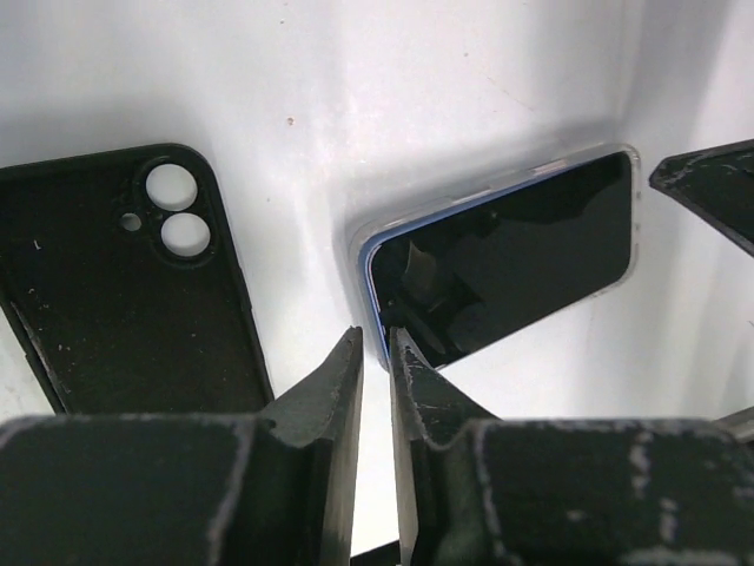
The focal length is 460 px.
> Should the TCP slide left or right to align with the black phone case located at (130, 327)?
1: left
2: right
1
